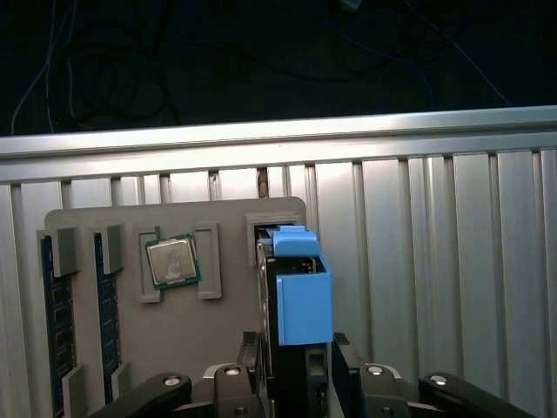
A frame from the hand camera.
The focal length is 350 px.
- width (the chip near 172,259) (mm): 36
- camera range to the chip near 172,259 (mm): 262
